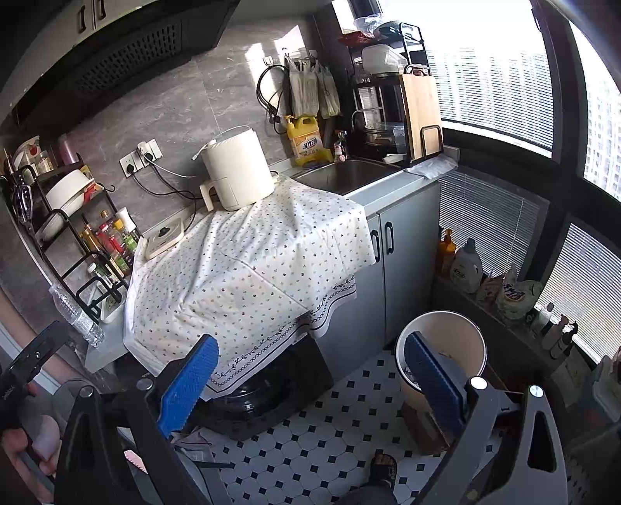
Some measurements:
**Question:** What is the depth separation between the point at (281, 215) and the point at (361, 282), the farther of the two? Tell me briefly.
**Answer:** 111 mm, approximately.

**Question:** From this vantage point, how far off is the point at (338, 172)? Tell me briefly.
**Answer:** Approximately 987 mm.

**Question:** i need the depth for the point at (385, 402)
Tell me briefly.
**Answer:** Approximately 1022 mm.

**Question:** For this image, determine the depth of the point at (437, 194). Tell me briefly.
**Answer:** Roughly 776 mm from the viewpoint.

